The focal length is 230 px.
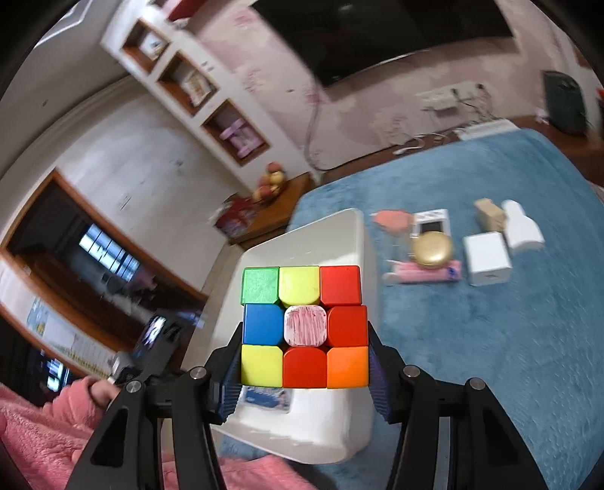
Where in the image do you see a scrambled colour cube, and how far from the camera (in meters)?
[304, 326], 0.095 meters

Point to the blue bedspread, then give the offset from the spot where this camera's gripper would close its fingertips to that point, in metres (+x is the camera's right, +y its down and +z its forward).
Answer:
(491, 339), offset (0.195, 0.043, 0.050)

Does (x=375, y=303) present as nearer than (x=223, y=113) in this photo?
Yes

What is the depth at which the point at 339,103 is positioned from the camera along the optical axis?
3.121 feet

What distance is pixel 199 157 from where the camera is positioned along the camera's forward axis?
217.3 cm

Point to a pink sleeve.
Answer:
(38, 426)

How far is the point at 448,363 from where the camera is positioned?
19.8 centimetres

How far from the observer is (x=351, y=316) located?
96mm

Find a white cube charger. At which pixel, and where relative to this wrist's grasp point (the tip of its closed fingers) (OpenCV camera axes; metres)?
(487, 258), offset (0.202, -0.043, 0.074)

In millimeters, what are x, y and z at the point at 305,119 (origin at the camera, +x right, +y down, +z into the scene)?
(-5, -778, 1070)

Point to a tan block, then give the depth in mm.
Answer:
[489, 213], 212 mm

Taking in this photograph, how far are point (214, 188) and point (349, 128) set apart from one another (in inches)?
69.47

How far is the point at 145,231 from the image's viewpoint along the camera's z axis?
1682 mm

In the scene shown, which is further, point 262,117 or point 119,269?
point 119,269

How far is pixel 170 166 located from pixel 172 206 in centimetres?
44.8

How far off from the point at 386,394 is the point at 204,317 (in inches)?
83.89

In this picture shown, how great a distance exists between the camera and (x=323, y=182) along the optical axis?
4.175 ft

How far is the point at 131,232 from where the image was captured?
5.144 feet

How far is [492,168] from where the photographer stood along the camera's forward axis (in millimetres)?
285

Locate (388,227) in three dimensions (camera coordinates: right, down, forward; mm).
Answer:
(130, -60, 350)

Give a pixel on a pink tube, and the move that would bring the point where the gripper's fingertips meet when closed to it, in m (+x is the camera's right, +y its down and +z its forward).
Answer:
(427, 273), offset (0.146, -0.026, 0.127)

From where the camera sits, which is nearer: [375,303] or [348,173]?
[375,303]

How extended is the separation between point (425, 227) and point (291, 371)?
287mm
